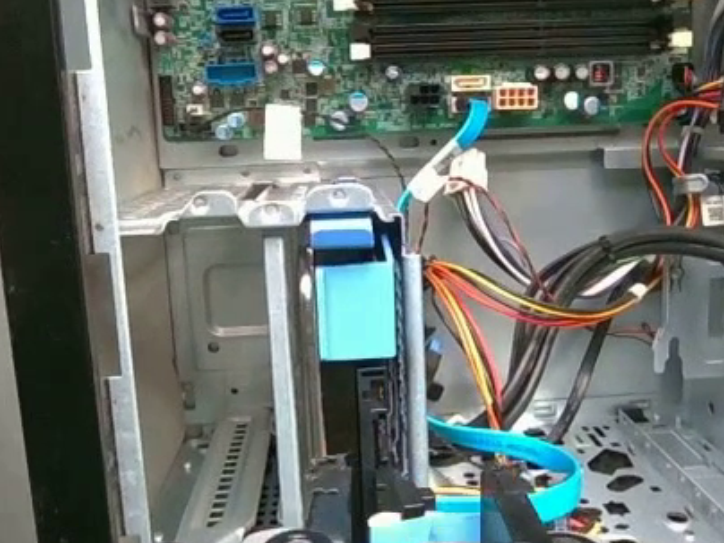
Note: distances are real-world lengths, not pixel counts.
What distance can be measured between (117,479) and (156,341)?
0.426 feet

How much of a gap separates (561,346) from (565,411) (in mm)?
34

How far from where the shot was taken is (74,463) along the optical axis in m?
0.18

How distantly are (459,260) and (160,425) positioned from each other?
0.16m

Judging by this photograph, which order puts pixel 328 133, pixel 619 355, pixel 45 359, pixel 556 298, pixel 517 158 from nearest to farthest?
pixel 45 359, pixel 556 298, pixel 328 133, pixel 517 158, pixel 619 355

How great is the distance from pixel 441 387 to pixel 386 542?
200 millimetres

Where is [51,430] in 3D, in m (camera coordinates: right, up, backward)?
(-0.077, -0.040, -0.178)

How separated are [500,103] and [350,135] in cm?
6.9

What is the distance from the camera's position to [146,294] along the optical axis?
0.30m

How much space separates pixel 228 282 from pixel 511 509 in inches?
9.40

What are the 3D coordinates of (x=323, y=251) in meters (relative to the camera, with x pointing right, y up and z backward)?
(-0.010, 0.005, -0.193)

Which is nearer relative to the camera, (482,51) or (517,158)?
(482,51)

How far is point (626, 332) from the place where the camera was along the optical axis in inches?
14.26

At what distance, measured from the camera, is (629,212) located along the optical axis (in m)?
0.35

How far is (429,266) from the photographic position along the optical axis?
31.8cm

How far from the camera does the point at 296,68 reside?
313 millimetres

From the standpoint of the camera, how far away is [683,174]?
314 mm

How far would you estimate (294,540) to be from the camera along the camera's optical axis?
11.4 cm

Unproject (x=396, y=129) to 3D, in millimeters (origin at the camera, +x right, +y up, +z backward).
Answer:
(16, 65, -323)

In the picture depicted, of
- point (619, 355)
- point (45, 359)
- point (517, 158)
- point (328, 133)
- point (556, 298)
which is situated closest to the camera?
point (45, 359)

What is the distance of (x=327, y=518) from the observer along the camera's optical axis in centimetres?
13.4

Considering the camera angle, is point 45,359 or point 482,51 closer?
point 45,359
